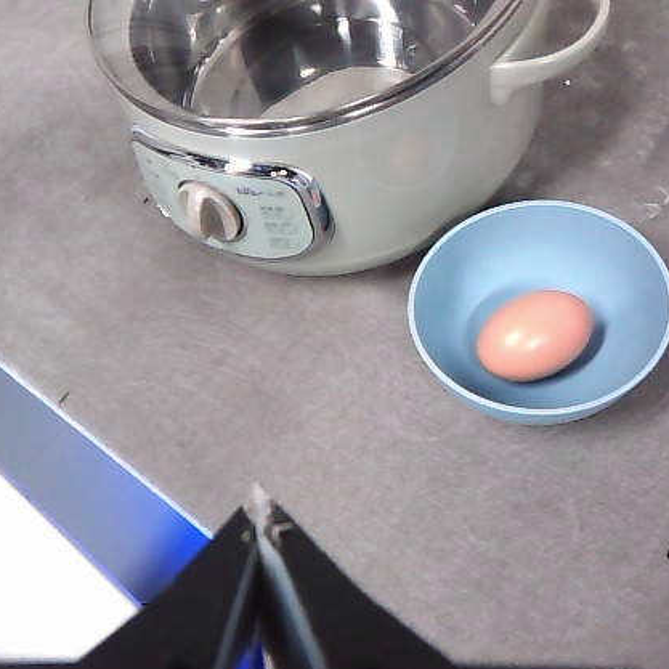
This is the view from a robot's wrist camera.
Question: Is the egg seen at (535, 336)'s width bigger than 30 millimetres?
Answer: Yep

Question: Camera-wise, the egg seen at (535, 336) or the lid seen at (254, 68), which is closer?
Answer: The egg

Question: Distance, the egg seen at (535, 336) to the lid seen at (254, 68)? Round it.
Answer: 26 centimetres

